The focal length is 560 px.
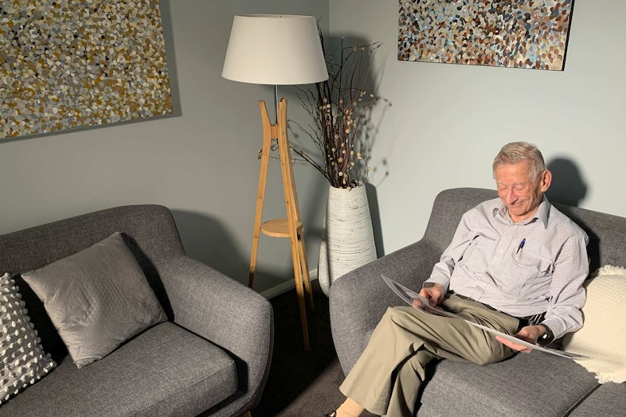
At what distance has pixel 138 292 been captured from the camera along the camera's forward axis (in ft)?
6.92

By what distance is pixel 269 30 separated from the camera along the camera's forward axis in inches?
87.1

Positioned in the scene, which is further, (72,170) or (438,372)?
(72,170)

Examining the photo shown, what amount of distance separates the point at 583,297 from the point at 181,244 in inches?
63.3

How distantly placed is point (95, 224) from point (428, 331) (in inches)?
53.4

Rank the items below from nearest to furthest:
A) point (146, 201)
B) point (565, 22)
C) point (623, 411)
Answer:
point (623, 411)
point (565, 22)
point (146, 201)

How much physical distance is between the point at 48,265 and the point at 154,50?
3.33ft

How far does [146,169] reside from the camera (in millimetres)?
2574

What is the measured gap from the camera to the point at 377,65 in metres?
2.95

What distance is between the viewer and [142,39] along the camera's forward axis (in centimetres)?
238

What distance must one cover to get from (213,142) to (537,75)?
1513mm

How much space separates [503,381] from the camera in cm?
177

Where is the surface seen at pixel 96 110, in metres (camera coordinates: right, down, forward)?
(-0.89, -0.41, 2.32)

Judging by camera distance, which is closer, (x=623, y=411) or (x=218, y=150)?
(x=623, y=411)

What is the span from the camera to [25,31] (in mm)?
2074

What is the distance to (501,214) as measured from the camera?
2.13m

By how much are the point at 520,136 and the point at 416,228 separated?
79cm

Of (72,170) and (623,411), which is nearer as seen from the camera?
(623,411)

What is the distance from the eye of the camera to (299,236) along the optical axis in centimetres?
273

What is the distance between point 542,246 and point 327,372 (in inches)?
44.1

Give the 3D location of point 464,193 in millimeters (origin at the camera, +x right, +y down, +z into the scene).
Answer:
(660, -64, 2429)

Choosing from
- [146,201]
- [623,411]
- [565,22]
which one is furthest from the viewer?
[146,201]

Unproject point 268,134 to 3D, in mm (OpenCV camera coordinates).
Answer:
(-200, -334, 2535)
